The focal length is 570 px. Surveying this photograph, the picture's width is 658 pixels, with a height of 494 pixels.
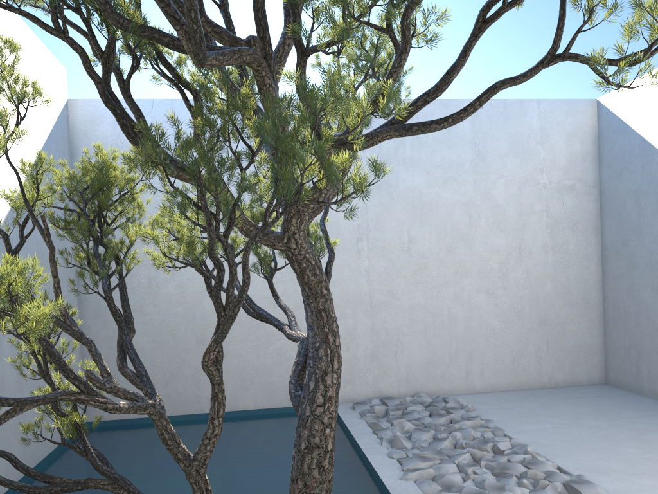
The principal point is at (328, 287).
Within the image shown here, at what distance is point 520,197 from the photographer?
539 centimetres

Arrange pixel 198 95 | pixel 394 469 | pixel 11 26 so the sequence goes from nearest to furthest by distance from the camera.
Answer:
pixel 198 95, pixel 394 469, pixel 11 26

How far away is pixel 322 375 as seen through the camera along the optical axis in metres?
2.15

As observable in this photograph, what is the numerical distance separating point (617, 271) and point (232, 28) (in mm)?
4487

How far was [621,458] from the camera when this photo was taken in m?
3.41

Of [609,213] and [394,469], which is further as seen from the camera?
[609,213]

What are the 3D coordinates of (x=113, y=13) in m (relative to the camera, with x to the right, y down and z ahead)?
(-0.54, -0.69, 1.43)

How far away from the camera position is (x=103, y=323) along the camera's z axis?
4886 millimetres

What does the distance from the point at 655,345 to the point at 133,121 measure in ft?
15.4

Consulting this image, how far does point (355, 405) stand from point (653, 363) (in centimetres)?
258

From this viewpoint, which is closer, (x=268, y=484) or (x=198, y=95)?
(x=198, y=95)

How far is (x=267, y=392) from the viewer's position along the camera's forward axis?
16.7 feet

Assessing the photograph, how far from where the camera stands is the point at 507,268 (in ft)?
17.7

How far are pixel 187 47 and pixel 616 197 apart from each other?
4894 millimetres

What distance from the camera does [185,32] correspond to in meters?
1.36

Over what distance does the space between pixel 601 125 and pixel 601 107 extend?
0.57 ft

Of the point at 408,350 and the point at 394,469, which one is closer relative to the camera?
the point at 394,469

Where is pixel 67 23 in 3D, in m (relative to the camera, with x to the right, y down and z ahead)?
(-0.85, -0.86, 1.84)

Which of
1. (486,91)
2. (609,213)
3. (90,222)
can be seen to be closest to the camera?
(486,91)

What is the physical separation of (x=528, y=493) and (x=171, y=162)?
2.42m

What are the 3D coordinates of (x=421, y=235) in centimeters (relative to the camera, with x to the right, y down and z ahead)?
(85, -49, 526)

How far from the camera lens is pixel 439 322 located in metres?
5.30

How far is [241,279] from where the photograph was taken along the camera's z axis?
5.04 m
